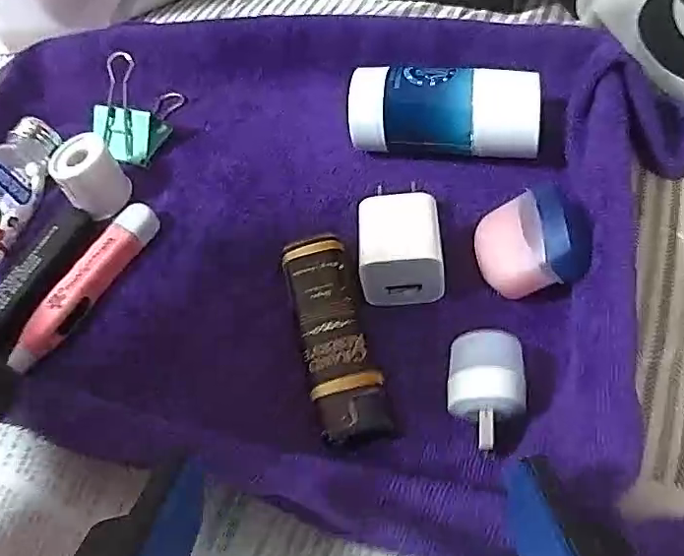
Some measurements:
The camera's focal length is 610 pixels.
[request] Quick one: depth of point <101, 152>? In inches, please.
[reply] 9.5
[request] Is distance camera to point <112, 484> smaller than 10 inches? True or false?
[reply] true
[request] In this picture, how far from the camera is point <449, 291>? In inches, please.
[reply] 8.1
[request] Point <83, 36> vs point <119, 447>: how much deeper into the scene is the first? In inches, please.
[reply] 5.5
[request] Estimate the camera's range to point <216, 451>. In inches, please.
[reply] 6.0
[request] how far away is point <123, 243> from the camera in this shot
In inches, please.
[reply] 9.1
